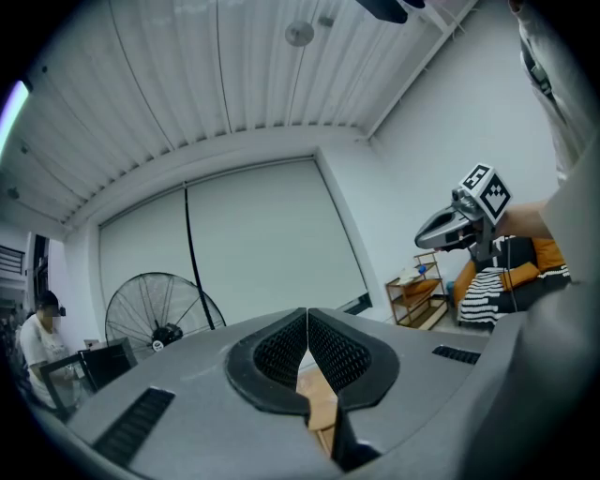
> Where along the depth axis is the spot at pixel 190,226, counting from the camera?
129.7 centimeters from the camera.
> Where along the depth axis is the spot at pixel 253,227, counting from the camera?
145.7 centimeters from the camera.
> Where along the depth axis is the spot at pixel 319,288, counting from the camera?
147.0 centimeters from the camera.
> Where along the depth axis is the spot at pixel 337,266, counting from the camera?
157.0 centimeters from the camera.
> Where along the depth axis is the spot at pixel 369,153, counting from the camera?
190.7 centimeters from the camera.
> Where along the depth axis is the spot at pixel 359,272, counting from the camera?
162.0 centimeters from the camera.
